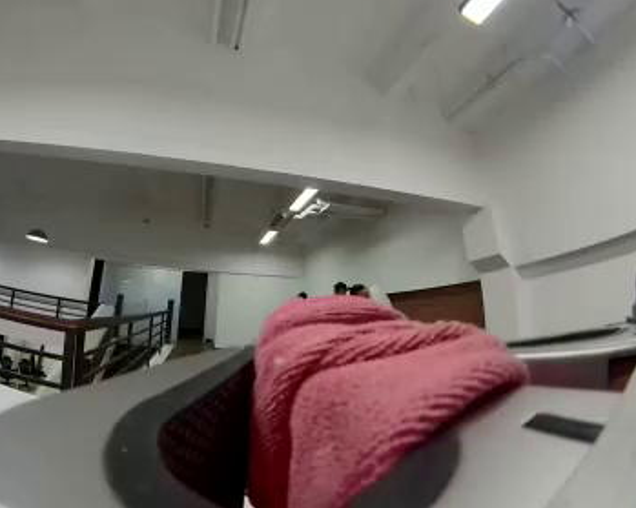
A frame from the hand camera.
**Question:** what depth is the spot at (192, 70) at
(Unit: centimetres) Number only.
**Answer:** 168.9

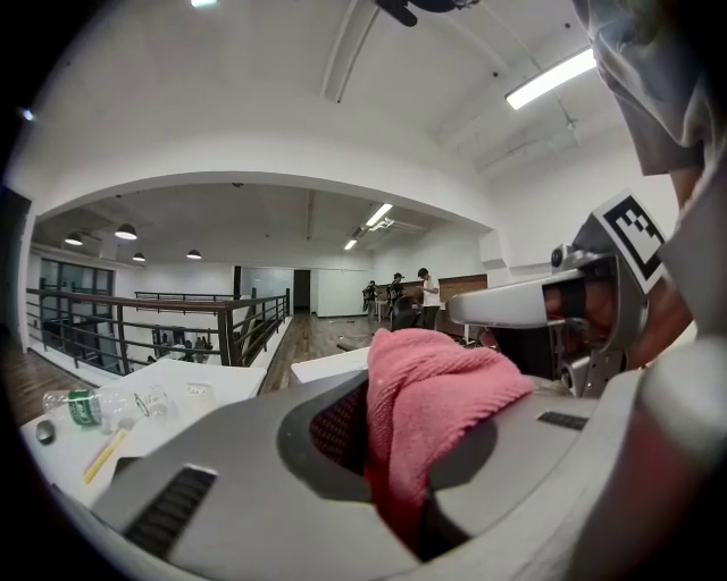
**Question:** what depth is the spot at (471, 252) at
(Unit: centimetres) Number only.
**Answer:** 314.5

